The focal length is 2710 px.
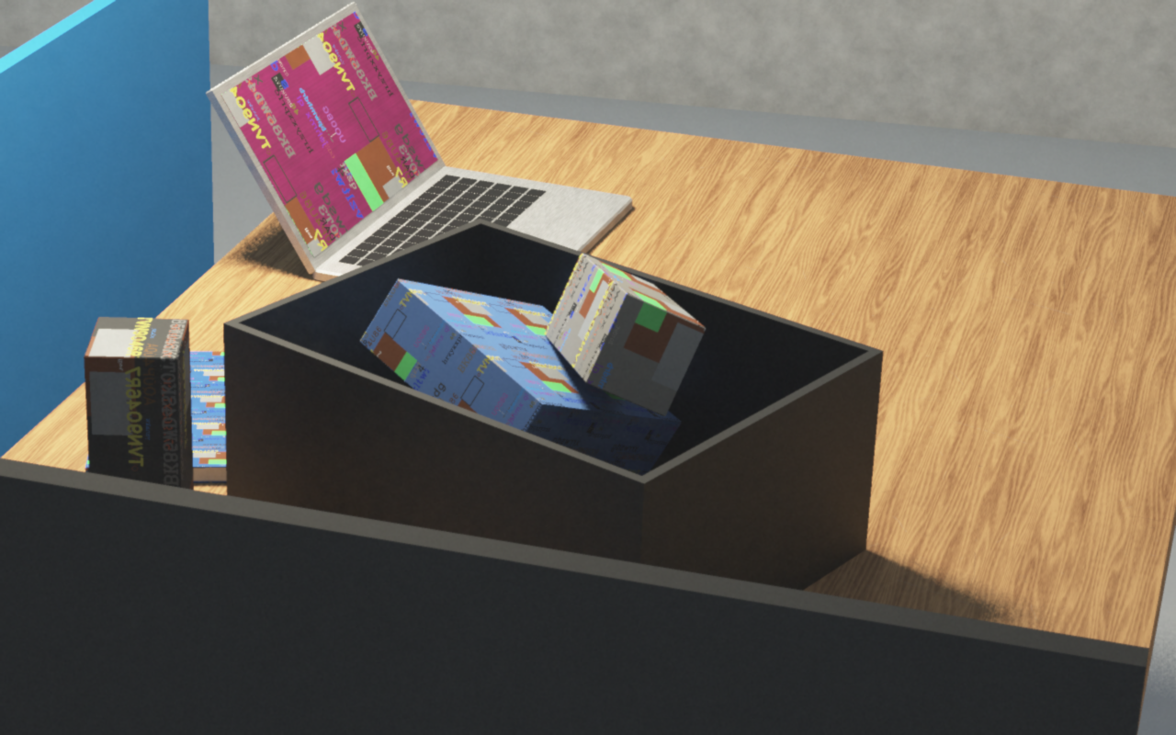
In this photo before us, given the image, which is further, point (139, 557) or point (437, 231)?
point (437, 231)

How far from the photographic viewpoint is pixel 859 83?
5.494m

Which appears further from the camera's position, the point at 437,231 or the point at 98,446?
the point at 437,231

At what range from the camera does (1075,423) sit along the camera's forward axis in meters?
2.345

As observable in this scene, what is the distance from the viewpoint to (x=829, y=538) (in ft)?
6.777

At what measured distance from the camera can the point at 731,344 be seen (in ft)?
6.990

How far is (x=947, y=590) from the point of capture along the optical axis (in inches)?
81.25

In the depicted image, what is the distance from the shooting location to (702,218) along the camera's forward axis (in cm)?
276.2

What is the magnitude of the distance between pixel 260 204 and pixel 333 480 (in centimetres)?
299.7

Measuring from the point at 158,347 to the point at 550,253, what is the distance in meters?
0.402

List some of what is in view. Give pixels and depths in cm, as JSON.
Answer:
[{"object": "box", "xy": [509, 372], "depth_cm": 200.0}]

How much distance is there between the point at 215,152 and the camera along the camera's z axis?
205.27 inches

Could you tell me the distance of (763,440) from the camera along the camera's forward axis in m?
1.943

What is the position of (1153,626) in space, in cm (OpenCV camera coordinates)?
(42.2, 19.3, 202.5)

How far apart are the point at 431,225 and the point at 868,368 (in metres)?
0.752

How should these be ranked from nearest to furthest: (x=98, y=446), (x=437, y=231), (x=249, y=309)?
(x=98, y=446)
(x=249, y=309)
(x=437, y=231)

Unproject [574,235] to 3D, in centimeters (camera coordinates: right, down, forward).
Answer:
(-1.3, -13.0, 267.2)

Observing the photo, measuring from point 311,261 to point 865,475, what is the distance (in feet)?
2.308
